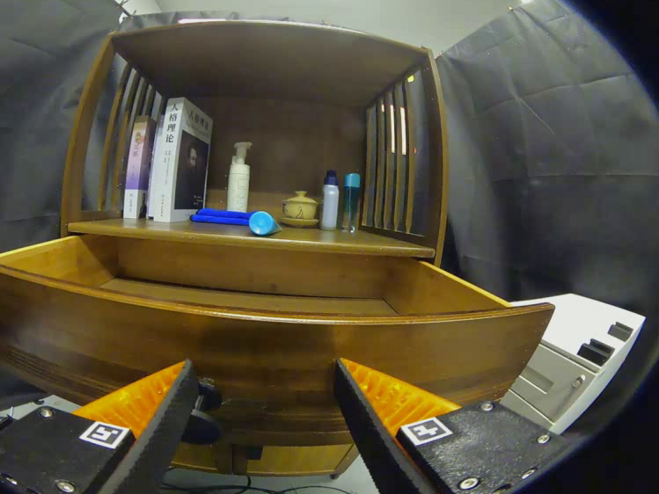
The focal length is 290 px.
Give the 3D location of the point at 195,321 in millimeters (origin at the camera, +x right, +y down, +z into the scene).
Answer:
(-70, 47, 138)

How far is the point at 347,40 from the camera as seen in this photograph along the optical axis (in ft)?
1.201

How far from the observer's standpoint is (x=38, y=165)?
550 millimetres

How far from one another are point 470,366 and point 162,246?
1.538ft

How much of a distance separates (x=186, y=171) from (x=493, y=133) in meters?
1.252

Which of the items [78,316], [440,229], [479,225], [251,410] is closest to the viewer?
[78,316]

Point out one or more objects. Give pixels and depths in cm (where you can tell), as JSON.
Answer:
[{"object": "small lidded ceramic cup", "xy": [299, 208], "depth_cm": 58.3}, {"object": "dark knob", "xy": [204, 403]}, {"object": "countertop", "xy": [359, 243], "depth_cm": 39.4}, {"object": "blue cylinder", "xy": [264, 223], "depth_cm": 35.7}, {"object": "white pump bottle", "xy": [238, 177], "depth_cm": 56.8}, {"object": "blue cloth", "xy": [221, 220]}]

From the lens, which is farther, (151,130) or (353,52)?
(151,130)

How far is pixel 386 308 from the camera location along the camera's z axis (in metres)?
0.476

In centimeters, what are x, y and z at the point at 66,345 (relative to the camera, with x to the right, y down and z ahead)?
(-17.1, 8.0, 12.2)

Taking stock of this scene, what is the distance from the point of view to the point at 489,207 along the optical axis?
1.099 meters

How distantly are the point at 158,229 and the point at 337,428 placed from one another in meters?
0.336

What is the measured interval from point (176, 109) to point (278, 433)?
57.1 cm

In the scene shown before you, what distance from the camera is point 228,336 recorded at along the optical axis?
0.142m

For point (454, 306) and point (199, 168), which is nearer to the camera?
point (454, 306)

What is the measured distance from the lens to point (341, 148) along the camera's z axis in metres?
0.721

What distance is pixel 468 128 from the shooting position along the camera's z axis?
117.7cm

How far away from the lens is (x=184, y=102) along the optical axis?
16.68 inches
